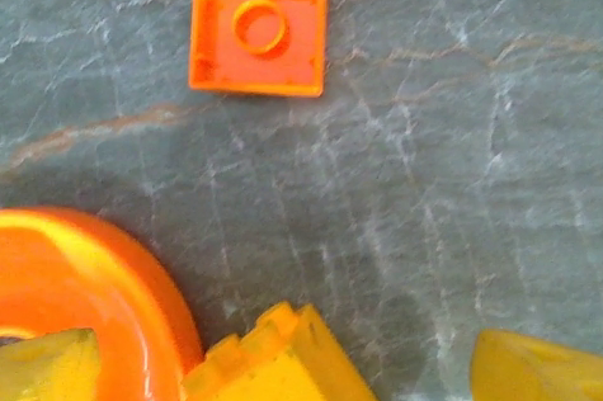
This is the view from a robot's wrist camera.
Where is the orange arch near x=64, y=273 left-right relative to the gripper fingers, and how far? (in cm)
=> 5.9cm to the left
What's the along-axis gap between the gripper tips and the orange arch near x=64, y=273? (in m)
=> 0.037m
